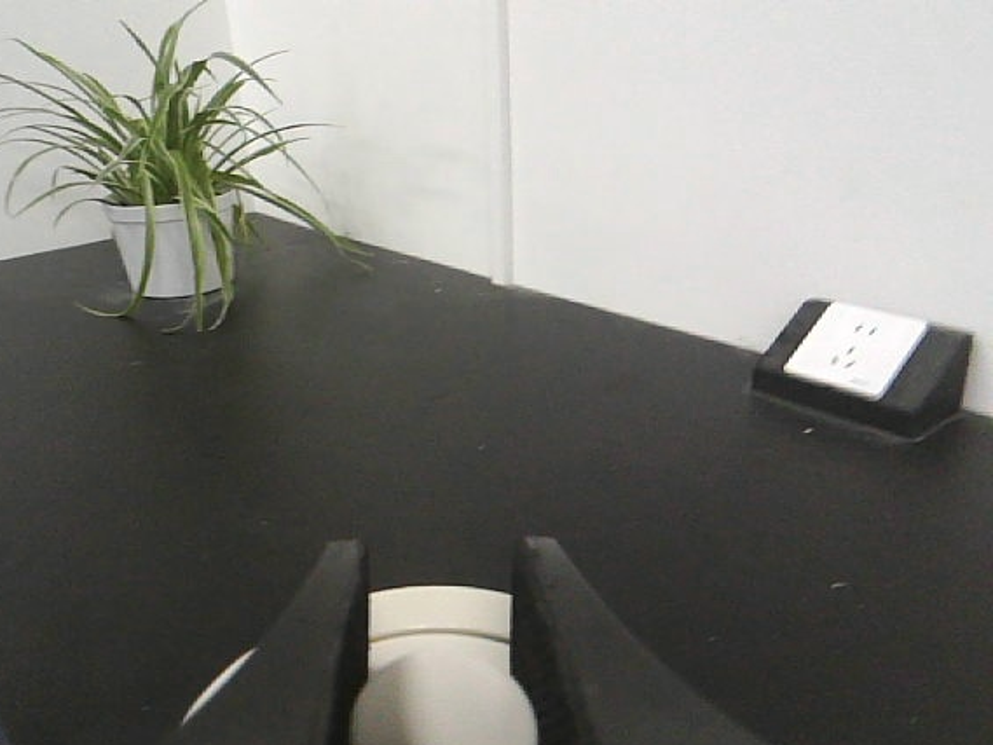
Measured across, the socket @ (859, 348) comes to 8.2 centimeters.
